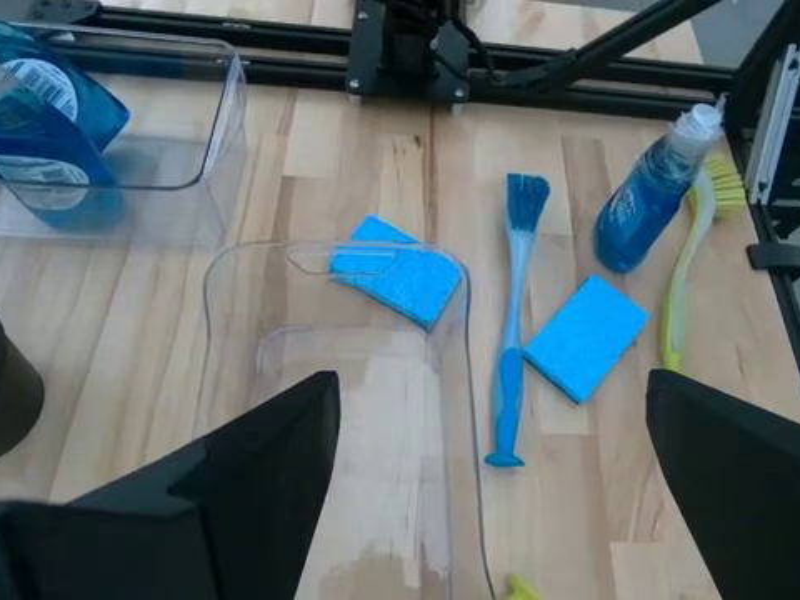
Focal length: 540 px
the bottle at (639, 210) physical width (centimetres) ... 5
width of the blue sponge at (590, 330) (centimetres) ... 6
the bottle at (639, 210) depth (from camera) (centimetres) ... 44
